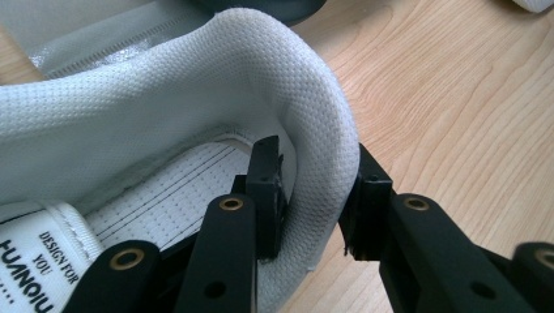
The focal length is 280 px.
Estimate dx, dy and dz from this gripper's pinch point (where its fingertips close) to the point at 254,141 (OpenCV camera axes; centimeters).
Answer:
(-2.1, -0.9, 3.0)

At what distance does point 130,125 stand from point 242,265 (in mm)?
64

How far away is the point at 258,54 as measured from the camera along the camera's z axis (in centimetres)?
7.4

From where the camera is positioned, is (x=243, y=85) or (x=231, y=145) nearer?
(x=243, y=85)

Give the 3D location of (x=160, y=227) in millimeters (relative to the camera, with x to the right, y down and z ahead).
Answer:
(-51, 31, 124)

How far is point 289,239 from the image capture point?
8.2 cm

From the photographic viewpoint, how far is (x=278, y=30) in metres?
0.073

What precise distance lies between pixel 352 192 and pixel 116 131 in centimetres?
7.4

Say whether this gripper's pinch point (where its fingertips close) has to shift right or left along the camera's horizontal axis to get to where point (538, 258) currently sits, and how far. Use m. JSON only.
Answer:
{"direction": "right", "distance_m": 0.042}

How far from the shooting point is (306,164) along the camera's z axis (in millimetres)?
76

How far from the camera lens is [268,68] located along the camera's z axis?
76 mm

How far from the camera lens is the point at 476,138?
0.210 metres

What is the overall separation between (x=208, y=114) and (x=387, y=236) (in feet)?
0.256

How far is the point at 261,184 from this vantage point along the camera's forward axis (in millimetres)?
72

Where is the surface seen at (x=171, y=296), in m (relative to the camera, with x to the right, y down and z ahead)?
(-0.023, 0.030, 0.061)

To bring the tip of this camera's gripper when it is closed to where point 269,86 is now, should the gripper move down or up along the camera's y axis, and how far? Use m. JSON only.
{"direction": "up", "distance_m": 0.022}

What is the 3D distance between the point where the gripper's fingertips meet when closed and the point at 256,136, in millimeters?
30

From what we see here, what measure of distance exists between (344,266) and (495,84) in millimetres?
211

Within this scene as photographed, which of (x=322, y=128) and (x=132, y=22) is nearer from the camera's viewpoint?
(x=322, y=128)

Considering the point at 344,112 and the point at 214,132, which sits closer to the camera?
the point at 344,112

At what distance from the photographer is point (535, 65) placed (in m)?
0.263

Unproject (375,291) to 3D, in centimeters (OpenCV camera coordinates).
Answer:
(5.3, 7.3, 15.1)

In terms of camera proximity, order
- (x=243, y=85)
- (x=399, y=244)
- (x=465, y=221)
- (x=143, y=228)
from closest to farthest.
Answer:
(x=399, y=244)
(x=243, y=85)
(x=143, y=228)
(x=465, y=221)

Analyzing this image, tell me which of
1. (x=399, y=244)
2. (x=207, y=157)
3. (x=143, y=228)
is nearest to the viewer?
(x=399, y=244)

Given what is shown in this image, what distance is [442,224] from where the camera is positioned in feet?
0.206

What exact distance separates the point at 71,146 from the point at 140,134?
22 millimetres

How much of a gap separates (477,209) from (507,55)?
0.163 metres
